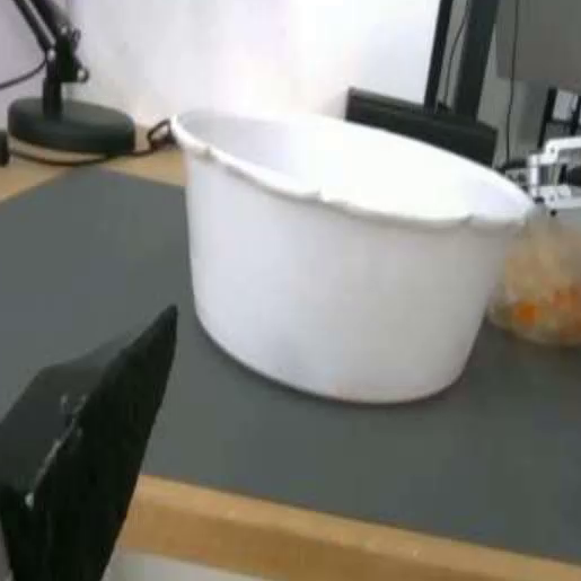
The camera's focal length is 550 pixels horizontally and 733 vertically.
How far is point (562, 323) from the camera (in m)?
0.429
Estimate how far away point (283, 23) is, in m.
0.788
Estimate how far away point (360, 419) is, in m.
0.323
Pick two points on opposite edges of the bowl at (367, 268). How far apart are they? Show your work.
True size: about 18.5 cm
Edges: (186, 215), (487, 303)
Apparent size = sqrt((487 - 186)^2 + (303 - 215)^2) = 314 px
